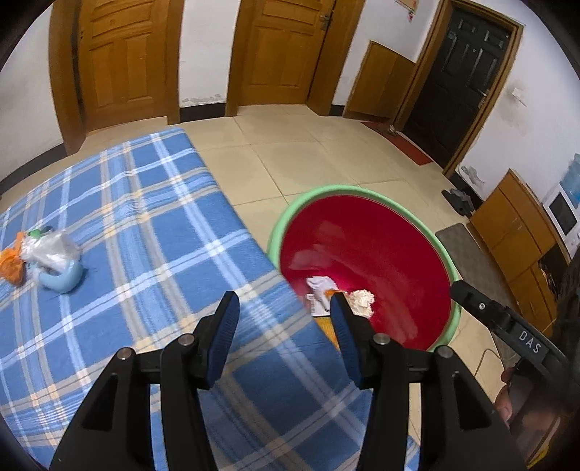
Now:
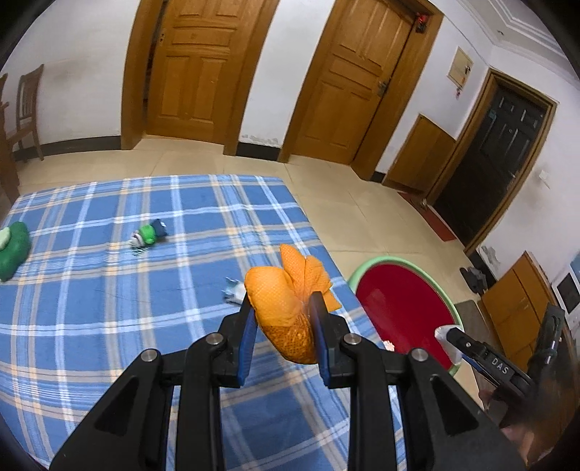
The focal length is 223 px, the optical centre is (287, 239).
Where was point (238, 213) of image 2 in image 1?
[118, 183]
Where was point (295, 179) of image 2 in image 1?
[247, 129]
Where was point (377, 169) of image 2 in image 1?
[334, 102]
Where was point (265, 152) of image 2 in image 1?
[210, 110]
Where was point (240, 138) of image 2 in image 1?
[181, 104]
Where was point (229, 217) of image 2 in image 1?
[108, 192]
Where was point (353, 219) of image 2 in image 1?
[316, 157]
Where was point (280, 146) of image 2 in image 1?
[224, 100]
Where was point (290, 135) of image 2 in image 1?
[232, 87]
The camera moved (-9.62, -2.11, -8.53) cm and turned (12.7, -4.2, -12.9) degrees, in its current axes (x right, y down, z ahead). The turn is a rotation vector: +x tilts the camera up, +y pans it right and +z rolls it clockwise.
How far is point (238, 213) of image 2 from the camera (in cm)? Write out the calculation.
In image 1: (118, 183)
Lens distortion: too large to triangulate
Depth by eye ≈ 30.9 cm
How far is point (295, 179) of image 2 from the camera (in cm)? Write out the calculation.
In image 1: (247, 129)
Lens distortion: too large to triangulate
Depth by eye ≈ 164.8 cm
